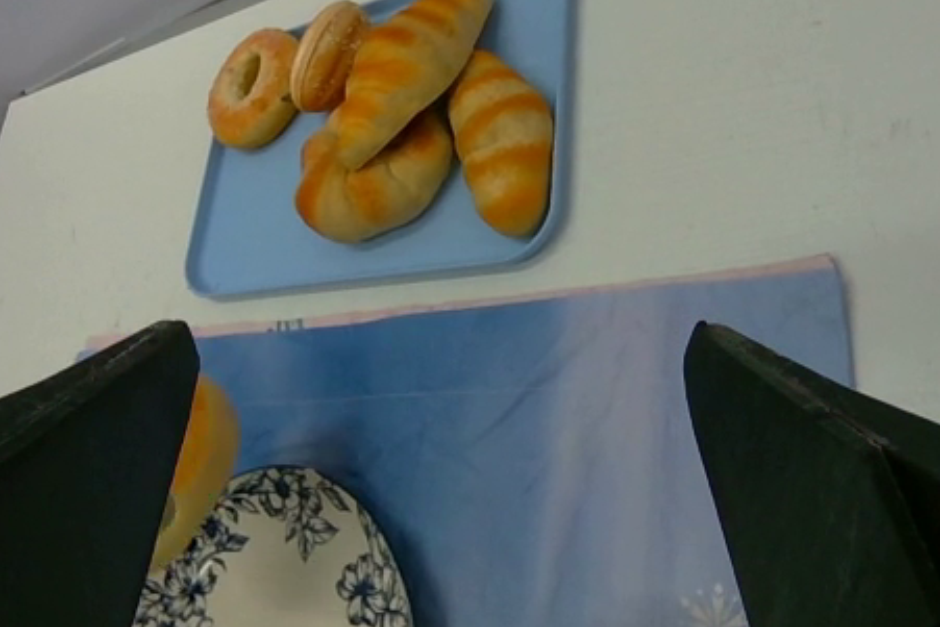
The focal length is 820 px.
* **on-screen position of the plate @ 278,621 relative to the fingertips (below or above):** below
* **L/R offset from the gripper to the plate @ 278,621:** left: 3.5 inches
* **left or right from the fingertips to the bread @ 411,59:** left
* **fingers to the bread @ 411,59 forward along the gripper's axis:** 12.1 inches
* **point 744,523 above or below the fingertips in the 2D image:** below
